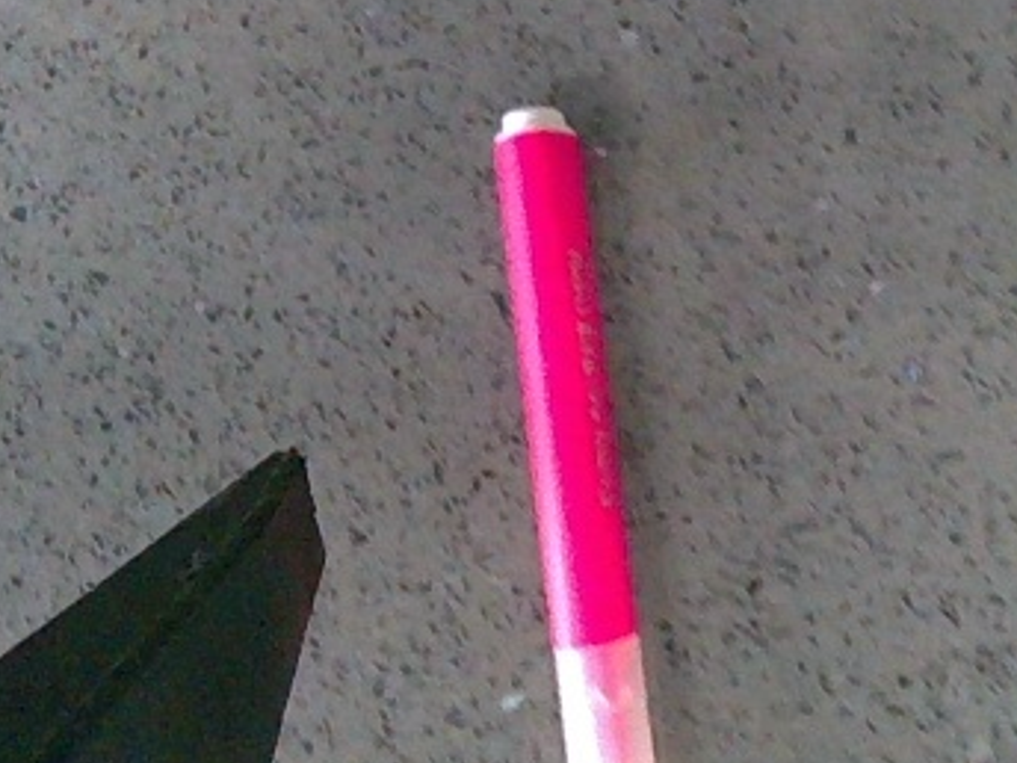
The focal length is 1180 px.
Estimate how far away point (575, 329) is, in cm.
20.9
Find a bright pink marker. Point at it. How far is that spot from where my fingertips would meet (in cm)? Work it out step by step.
Where the fingertips would meet: at (773, 491), depth ≈ 10.0 cm
Bright pink marker: at (539, 152), depth ≈ 21.6 cm
Ahead = object depth − fingertip depth = 21.6 − 10.0 = 11.6 cm
Right of the fingertips ≈ -3.4 cm
Down from the fingertips ≈ -3.6 cm
Total distance = √(ahead² + right² + down²) = √(11.6² + (-3.4)² + (-3.6)²) = 12.6 cm
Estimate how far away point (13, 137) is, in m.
0.250
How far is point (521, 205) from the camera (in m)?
0.215
